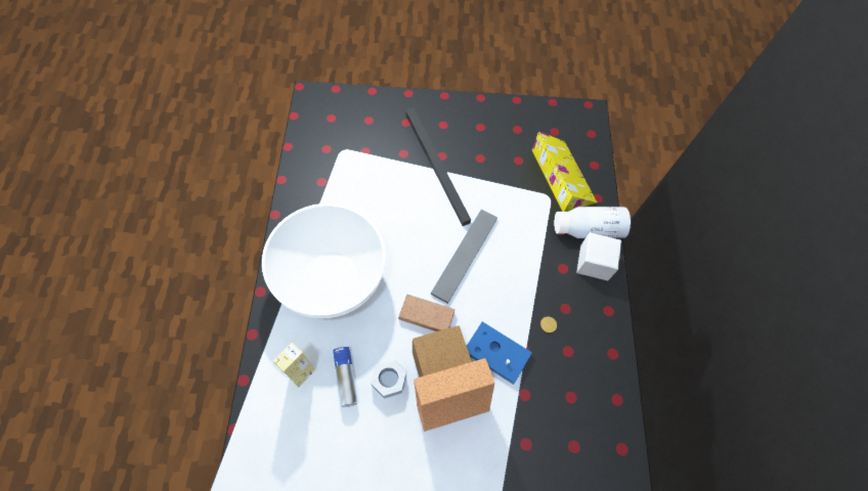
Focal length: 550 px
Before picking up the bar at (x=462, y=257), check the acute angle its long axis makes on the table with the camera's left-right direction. 61°.
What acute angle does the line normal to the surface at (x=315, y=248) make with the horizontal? 48°.
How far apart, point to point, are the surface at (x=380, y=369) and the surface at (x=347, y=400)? 5.2 cm.
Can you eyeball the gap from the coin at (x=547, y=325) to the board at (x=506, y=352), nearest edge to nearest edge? 3.7 cm.
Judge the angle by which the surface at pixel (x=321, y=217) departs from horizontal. 71°.
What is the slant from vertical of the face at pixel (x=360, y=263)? 49°.
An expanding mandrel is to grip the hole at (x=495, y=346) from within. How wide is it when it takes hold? 1.4 cm.
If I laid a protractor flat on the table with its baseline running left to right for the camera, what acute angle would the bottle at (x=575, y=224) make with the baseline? 1°.
